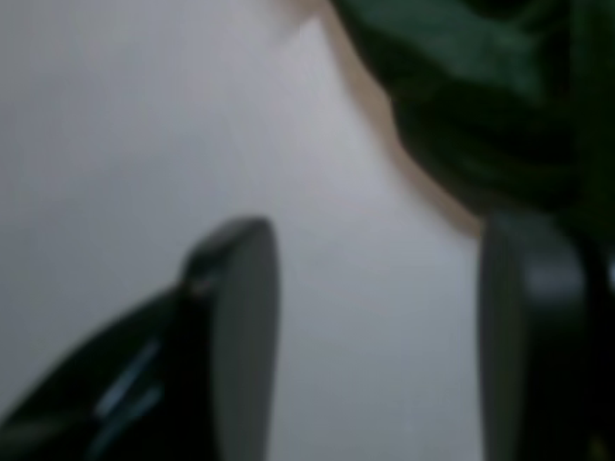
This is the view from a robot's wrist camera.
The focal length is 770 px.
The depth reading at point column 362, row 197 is 23 cm.
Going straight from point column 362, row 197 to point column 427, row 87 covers 4 cm.
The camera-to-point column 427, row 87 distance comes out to 23 cm.
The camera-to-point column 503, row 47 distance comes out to 23 cm.
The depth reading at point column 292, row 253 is 22 cm.
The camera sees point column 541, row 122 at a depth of 22 cm.
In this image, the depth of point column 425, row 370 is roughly 20 cm.
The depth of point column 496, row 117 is 22 cm.
